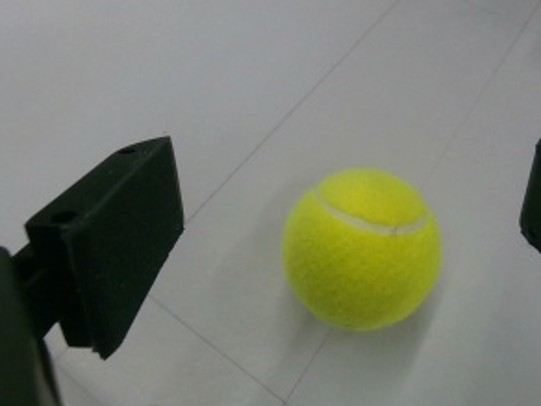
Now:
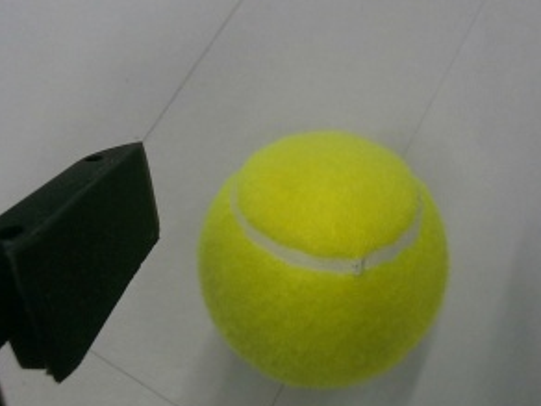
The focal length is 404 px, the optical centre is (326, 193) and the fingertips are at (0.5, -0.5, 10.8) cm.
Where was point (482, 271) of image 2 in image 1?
[468, 272]
